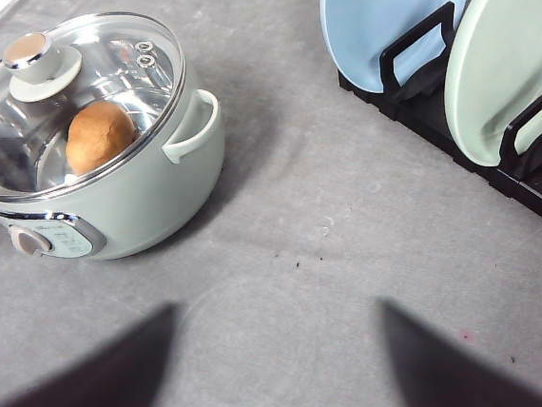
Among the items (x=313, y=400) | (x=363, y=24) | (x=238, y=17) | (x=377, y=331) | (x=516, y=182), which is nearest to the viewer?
(x=377, y=331)

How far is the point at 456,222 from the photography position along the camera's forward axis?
41.3cm

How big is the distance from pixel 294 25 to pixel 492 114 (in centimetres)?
32.8

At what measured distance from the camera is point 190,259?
45.2cm

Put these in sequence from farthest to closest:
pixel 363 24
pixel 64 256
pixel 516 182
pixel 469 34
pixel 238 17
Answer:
pixel 238 17 → pixel 363 24 → pixel 64 256 → pixel 516 182 → pixel 469 34

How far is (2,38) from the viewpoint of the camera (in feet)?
2.578

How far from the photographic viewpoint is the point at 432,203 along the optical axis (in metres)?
0.428

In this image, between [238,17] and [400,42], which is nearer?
[400,42]

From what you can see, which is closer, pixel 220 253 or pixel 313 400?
pixel 313 400

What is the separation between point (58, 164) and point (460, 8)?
49.5 cm

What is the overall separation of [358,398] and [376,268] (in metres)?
0.116

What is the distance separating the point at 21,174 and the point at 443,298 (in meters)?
0.448

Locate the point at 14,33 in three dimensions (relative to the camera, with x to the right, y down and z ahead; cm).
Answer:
(-45.9, -30.4, 78.4)

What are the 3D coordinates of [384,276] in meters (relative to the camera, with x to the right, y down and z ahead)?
(0.106, 0.068, 0.398)

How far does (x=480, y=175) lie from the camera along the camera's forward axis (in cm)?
43.3

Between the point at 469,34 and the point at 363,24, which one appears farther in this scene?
the point at 363,24

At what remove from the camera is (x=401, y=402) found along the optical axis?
0.101 meters

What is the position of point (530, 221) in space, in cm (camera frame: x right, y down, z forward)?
(24.0, 1.6, 39.8)

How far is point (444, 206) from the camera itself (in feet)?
1.389

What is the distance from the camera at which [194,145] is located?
381 millimetres

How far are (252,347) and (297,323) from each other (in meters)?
0.046

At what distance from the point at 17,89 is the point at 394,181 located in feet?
1.217

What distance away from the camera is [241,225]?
460mm
